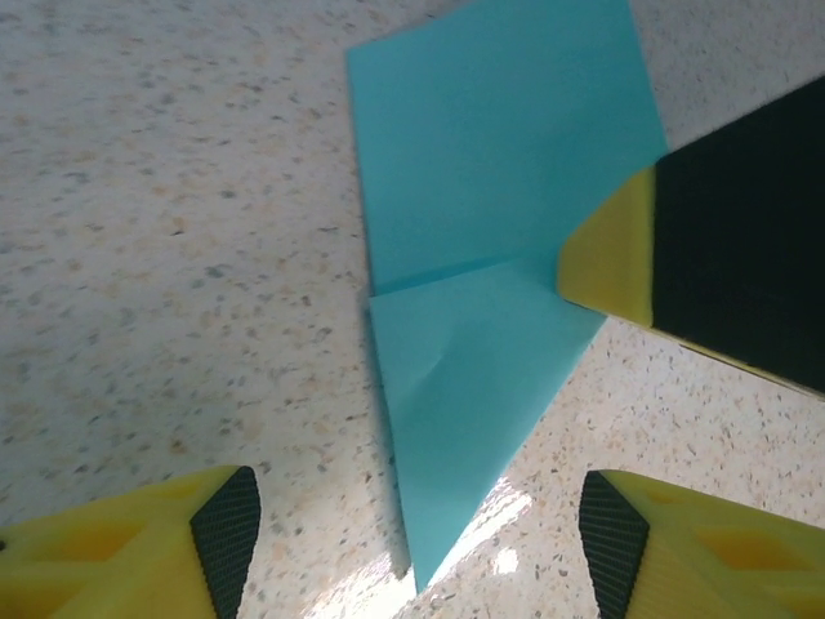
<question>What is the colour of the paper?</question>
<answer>The paper is teal.</answer>
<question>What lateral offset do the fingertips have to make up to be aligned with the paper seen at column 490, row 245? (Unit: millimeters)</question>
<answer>25 millimetres right.</answer>
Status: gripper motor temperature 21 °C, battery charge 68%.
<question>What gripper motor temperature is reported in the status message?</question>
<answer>21 °C</answer>
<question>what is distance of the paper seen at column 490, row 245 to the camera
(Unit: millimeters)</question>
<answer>About 183 millimetres.</answer>
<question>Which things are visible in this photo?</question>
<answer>A folded sheet of paper, a speckled surface and parts of a gripper are visible.</answer>
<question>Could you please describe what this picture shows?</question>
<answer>The picture shows a creased piece of teal paper lying on a pale speckled surface, with yellow and black gripper parts reaching into view from the edges.</answer>
